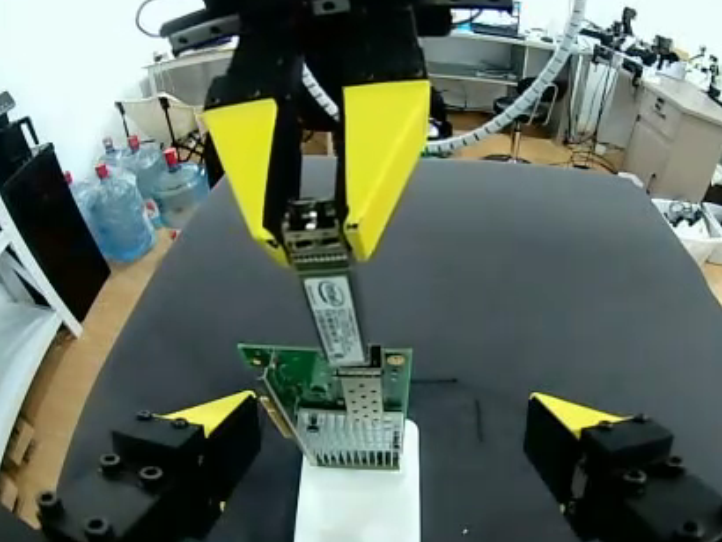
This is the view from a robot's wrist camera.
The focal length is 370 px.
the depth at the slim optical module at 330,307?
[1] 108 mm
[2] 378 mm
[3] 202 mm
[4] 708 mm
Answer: 1
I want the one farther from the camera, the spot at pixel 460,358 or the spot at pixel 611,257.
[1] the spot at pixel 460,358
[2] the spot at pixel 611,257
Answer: 2
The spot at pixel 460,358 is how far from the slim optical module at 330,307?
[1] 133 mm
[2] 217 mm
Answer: 2
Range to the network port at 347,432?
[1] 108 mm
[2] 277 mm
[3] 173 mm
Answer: 3
